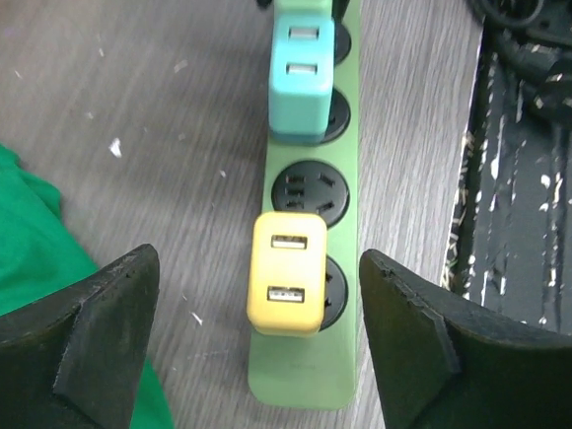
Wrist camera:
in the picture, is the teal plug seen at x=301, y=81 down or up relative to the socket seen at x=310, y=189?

Up

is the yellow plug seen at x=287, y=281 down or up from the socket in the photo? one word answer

Down

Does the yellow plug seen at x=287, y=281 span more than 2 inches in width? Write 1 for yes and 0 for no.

0

